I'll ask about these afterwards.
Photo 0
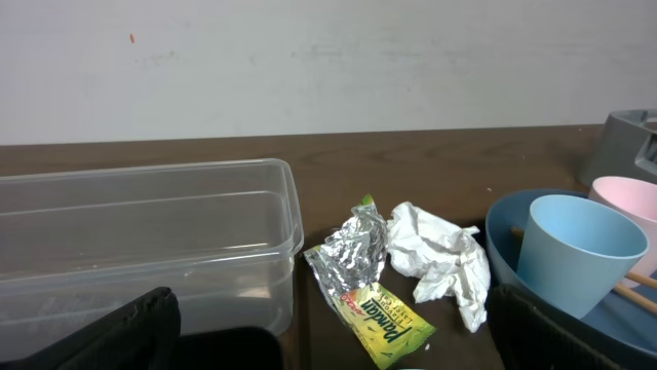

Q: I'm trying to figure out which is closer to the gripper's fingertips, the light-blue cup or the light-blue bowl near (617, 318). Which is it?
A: the light-blue cup
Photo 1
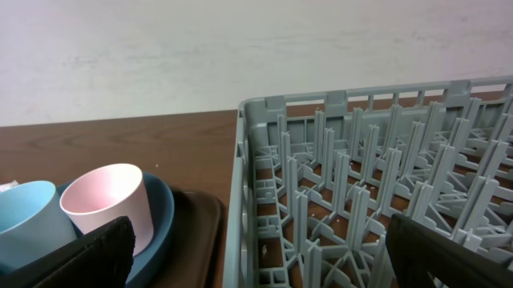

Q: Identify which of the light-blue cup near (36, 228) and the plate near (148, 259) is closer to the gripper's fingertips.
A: the plate
